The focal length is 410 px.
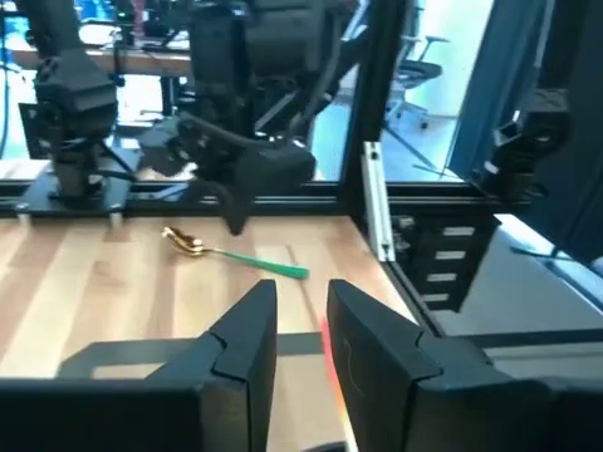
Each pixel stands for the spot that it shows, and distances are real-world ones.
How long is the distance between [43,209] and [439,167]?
3109 mm

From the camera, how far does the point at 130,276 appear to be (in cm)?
41.6

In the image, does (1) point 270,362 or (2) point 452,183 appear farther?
(2) point 452,183

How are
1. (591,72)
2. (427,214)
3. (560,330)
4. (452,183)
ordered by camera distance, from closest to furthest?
1. (427,214)
2. (452,183)
3. (560,330)
4. (591,72)

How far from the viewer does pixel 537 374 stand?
1.499m

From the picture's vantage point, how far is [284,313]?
39.7 centimetres

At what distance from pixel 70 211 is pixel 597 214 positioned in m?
2.258

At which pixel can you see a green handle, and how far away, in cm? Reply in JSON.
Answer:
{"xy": [234, 255], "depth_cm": 46.9}

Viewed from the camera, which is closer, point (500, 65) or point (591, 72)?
point (591, 72)

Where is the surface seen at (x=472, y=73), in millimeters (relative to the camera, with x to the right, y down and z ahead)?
(1125, -1006, 2780)

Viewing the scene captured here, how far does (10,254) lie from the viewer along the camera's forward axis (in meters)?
0.423

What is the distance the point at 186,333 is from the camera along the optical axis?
358 mm

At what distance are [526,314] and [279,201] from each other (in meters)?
1.628

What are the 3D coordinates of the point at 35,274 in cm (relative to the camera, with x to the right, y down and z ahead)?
(-27.8, 5.1, 40.1)

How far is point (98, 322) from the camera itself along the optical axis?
35.6 centimetres

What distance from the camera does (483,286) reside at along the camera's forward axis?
1939 mm

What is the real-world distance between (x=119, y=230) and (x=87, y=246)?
4.7 cm

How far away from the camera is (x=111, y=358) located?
32.4cm
